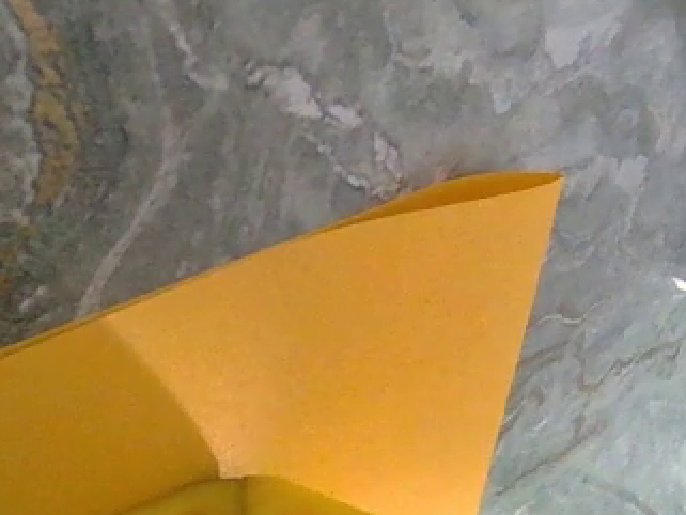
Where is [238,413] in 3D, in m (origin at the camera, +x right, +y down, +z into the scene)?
(-0.011, 0.016, 0.086)

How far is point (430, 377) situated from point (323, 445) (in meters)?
0.020

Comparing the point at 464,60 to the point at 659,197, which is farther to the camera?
the point at 659,197

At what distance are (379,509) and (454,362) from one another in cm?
2.2

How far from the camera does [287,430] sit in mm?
94

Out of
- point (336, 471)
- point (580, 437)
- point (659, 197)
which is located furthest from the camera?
point (580, 437)

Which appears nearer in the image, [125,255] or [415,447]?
[125,255]

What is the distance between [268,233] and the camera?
0.081m

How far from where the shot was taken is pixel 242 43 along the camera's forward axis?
0.068 metres

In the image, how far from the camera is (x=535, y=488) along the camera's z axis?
0.177m

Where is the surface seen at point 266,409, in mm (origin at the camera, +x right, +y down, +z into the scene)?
(-8, 16, 89)

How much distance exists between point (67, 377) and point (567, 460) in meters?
0.142

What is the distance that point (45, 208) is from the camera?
60 millimetres

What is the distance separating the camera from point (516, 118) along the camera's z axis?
0.361ft

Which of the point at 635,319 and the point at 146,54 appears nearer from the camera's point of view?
the point at 146,54

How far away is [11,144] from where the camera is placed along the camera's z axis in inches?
2.18

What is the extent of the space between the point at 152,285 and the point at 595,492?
172mm

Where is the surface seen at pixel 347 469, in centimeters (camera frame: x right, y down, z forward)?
(0.0, 2.6, 10.7)

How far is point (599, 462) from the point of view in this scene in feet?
0.679

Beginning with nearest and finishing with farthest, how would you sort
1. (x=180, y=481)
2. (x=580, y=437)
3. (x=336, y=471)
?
(x=180, y=481)
(x=336, y=471)
(x=580, y=437)

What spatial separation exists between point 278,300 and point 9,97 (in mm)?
38

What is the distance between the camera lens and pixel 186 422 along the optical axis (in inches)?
3.17
